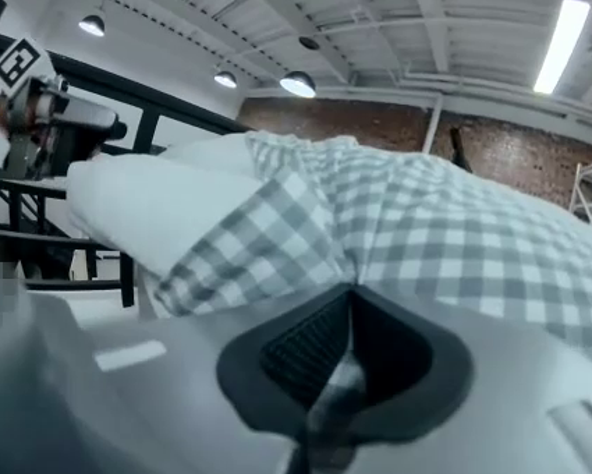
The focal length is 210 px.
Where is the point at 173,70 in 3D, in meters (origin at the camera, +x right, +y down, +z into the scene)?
(-3.372, -3.840, 4.103)

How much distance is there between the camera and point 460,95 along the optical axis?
1909 millimetres

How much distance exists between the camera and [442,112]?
2.170m

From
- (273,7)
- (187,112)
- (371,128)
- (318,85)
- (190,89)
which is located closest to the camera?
(187,112)

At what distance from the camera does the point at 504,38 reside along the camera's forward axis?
82.1 cm

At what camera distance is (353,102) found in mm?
3212

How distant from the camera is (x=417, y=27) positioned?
1369 millimetres

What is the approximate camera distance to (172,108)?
662 millimetres

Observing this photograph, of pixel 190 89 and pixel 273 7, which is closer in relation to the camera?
pixel 273 7

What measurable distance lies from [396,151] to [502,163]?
155.6 centimetres

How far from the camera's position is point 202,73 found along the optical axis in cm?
453.6

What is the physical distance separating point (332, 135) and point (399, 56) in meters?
1.852

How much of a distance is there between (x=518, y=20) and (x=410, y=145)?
85.23 inches

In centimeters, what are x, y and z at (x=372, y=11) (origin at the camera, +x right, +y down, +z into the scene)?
(67.2, -235.8, 132.0)

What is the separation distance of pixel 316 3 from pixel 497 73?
2.639m

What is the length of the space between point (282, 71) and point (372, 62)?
249.1 cm

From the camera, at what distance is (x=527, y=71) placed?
0.994 meters

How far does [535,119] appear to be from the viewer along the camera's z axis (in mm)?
1264

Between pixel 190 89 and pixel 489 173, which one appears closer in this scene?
pixel 489 173

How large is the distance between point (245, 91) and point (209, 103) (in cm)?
117.1

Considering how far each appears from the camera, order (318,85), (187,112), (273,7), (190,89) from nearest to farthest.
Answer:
(187,112), (273,7), (318,85), (190,89)

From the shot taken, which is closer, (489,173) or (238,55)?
(489,173)

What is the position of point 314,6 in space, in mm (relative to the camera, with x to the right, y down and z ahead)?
(27, -2929, 1729)
